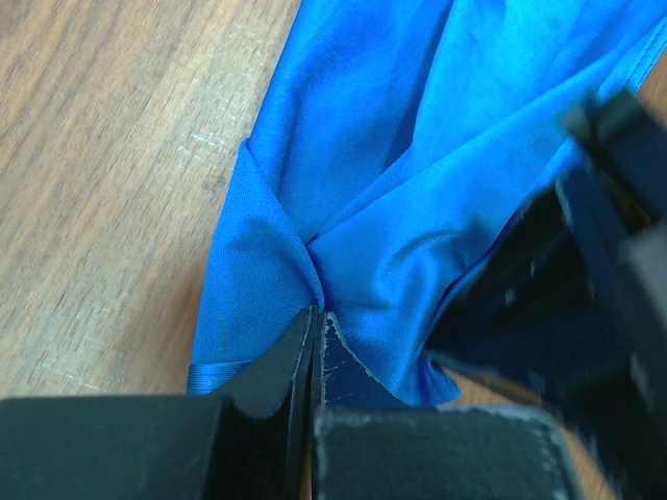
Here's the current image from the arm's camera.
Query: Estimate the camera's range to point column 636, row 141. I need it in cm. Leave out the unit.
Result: 8.2
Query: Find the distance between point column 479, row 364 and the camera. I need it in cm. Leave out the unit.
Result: 11.6
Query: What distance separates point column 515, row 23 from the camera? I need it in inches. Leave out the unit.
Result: 6.6
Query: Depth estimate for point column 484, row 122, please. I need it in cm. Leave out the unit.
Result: 16.8
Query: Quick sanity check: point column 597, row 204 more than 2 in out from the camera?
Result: Yes.
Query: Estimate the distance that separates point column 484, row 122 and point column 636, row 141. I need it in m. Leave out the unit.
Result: 0.091
